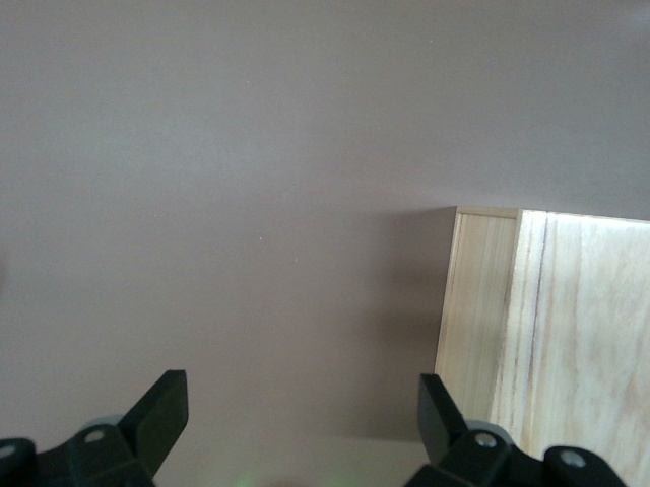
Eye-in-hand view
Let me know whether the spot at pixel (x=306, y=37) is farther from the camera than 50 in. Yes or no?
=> no
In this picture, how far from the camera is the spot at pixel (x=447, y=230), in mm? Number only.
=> 634
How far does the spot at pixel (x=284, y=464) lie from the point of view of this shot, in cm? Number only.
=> 67.3
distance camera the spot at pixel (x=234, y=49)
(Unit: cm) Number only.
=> 59.6
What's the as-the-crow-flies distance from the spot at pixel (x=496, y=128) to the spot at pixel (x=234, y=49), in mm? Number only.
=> 424
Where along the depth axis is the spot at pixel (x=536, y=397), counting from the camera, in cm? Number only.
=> 44.5
